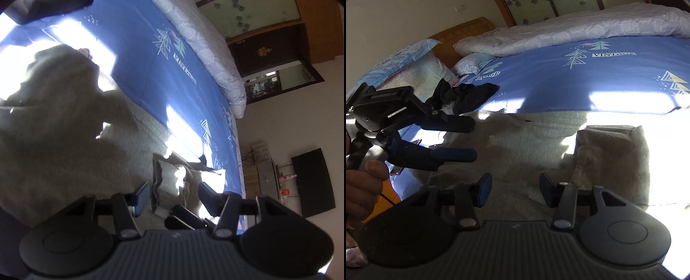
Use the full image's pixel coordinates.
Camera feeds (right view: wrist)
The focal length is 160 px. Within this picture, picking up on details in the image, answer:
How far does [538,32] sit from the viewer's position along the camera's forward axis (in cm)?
102.5

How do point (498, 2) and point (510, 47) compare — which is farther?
point (498, 2)

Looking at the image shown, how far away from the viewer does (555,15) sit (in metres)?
1.657

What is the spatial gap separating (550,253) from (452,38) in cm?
169.7

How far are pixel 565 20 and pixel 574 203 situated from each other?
1406 mm

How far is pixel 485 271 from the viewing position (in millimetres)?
34

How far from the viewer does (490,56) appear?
109.6 centimetres

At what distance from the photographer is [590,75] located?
396mm

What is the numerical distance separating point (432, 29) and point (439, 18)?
0.566ft

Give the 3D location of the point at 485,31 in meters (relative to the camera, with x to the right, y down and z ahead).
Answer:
(-0.338, -1.224, 1.522)

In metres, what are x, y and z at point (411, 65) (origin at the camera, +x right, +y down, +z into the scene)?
(-0.608, -0.436, 0.731)

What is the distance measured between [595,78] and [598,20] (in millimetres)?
655

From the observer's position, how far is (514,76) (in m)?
0.640

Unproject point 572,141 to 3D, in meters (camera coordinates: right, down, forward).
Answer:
(0.092, 0.004, 0.245)

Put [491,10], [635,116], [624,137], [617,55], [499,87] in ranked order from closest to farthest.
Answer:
[624,137] → [635,116] → [617,55] → [499,87] → [491,10]

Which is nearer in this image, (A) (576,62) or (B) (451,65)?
(A) (576,62)

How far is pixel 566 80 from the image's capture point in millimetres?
433

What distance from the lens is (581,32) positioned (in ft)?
2.157

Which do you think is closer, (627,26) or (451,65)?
(627,26)

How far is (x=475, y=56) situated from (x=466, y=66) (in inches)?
4.82

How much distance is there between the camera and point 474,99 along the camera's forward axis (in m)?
0.516

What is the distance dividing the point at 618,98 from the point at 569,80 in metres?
0.176

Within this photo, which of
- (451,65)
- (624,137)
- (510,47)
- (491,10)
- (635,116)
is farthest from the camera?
(491,10)
